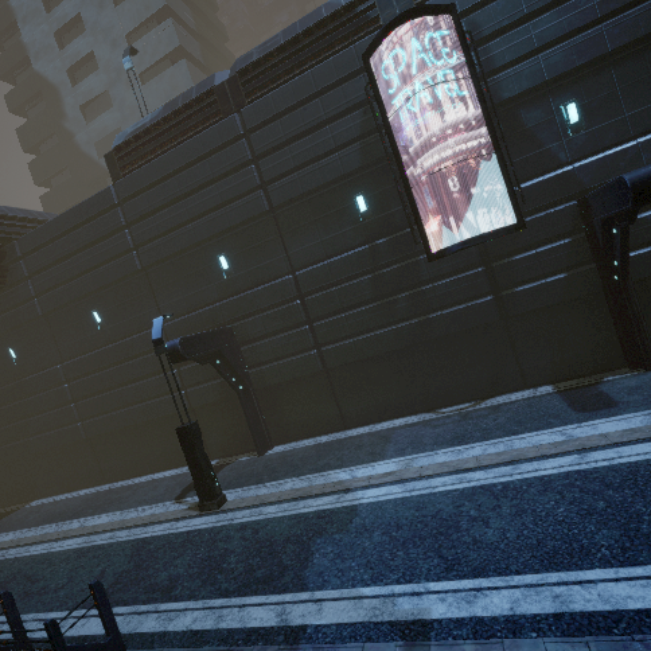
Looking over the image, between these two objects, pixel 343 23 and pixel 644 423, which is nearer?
pixel 644 423

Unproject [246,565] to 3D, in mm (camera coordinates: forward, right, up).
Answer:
(8188, -1571, -4731)

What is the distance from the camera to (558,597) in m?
5.39

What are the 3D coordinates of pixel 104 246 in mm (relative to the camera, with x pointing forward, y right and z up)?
(17239, -9231, 3242)

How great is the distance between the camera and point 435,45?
13.3m

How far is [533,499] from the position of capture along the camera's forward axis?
767 centimetres

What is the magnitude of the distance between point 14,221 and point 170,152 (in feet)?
31.3

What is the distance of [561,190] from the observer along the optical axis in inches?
508

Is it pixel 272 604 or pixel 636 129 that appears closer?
pixel 272 604

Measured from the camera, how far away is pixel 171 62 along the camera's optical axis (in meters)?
31.3

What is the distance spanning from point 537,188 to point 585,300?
3.52 m

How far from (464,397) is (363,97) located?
10105 mm

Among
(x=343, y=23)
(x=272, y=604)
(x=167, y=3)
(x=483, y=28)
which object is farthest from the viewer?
(x=167, y=3)

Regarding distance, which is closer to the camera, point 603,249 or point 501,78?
point 603,249

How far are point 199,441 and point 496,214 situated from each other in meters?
10.9

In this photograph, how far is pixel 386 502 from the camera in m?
9.13

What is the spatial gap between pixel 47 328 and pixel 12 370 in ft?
10.9

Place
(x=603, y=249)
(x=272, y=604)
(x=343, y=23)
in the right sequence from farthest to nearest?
1. (x=343, y=23)
2. (x=603, y=249)
3. (x=272, y=604)

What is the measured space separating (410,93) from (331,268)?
5761mm

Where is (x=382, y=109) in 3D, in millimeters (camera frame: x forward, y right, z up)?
(13459, 1652, 6496)

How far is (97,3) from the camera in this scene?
104ft

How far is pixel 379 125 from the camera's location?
14.0 metres

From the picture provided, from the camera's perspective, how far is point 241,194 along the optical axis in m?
15.4
